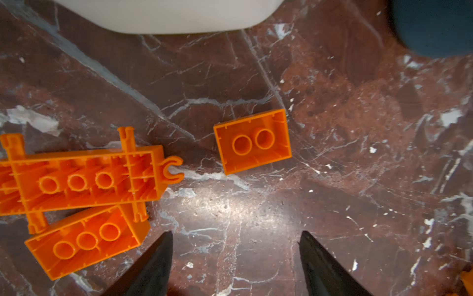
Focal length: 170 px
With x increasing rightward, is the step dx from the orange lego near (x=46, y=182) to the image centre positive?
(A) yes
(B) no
A
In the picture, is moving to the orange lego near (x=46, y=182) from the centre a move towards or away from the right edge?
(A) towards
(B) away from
B
